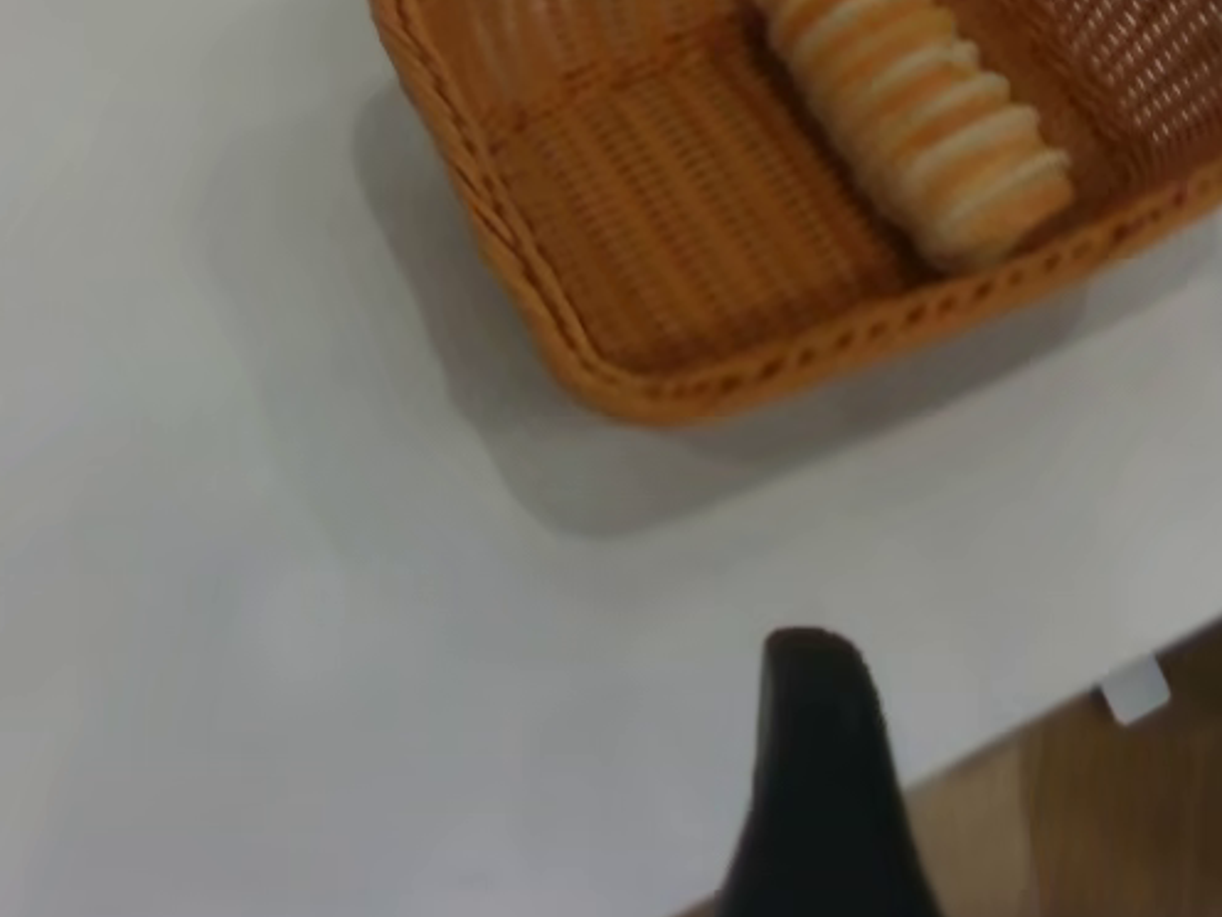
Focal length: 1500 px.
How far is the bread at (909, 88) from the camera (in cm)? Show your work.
Actual size ≈ 5.8 cm
Edge pixels: (833, 149), (968, 42)
Apparent size = √((968 − 833)² + (149 − 42)²) = 172 px
Depth = focal length × actual size / apparent size = 1500 × 5.8 / 172 = 50.6 cm
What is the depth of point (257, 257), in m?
0.536
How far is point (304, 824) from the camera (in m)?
0.446
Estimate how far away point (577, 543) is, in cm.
49.8
